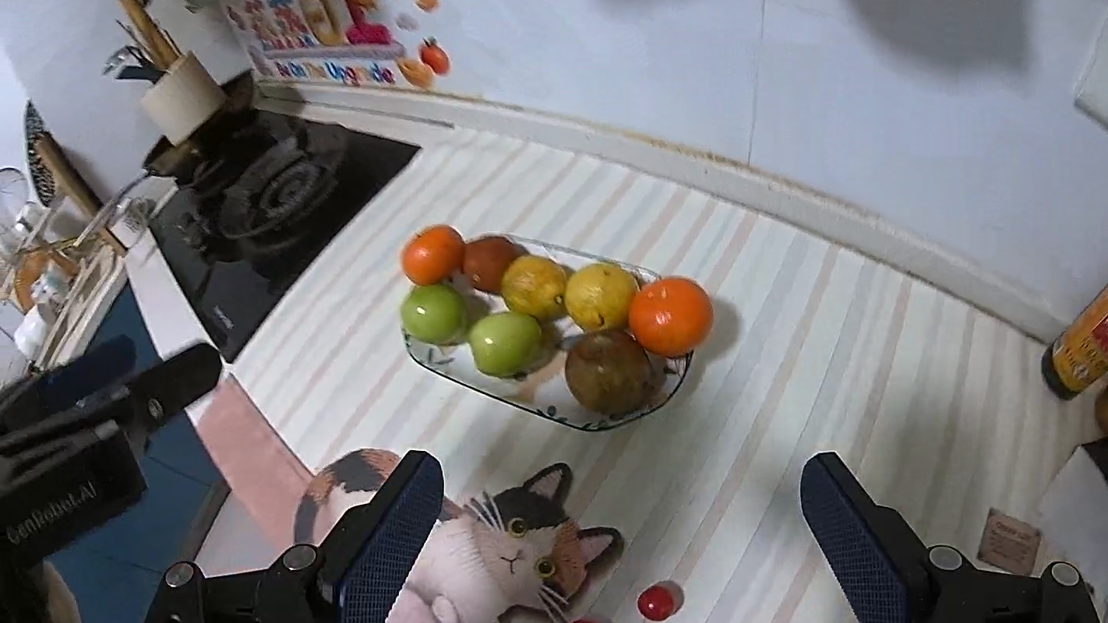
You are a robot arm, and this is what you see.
Viewed upside down, would the cat printed there look lower in the photo than the large brown fruit at <608, 372>?
A. no
B. yes
Answer: A
In top-left-origin pixel coordinates, is the y of the cat printed there minus the y of the large brown fruit at <608, 372> negative or positive?
A. negative
B. positive
Answer: B
